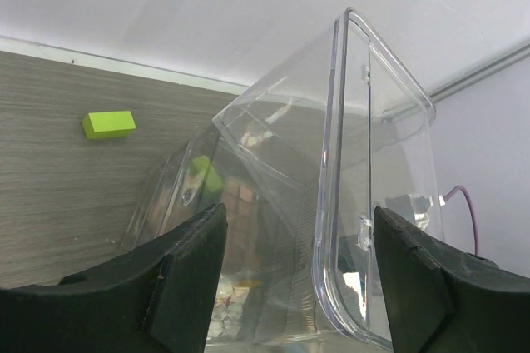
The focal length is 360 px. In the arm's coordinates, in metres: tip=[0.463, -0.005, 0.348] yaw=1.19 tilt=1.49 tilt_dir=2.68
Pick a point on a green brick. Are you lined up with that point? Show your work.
Green brick: pixel (106, 125)
Where the gripper would land if lowered vertically: (73, 320)
Error right in the image ≈ -0.038 m, ignoring height (the point only appears right of the landing spot because of the viewpoint)
Error up in the image ≈ 0.206 m
Image right, in the arm's axes = (cos(yaw), sin(yaw)) = (cos(1.19), sin(1.19)) = (0.372, 0.928)
Image up, in the arm's axes = (-sin(yaw), cos(yaw)) = (-0.928, 0.372)
Move = error right × image right + error up × image up = -0.038 × (0.372, 0.928) + 0.206 × (-0.928, 0.372) = (-0.205, 0.041) m
New position = tip + move = (0.463, -0.005) + (-0.205, 0.041) = (0.258, 0.036) m
Distance to move = √((-0.205)² + 0.041²) = 0.209 m
Lined up (within 0.02 m)? 0.209 ≥ 0.02, so no
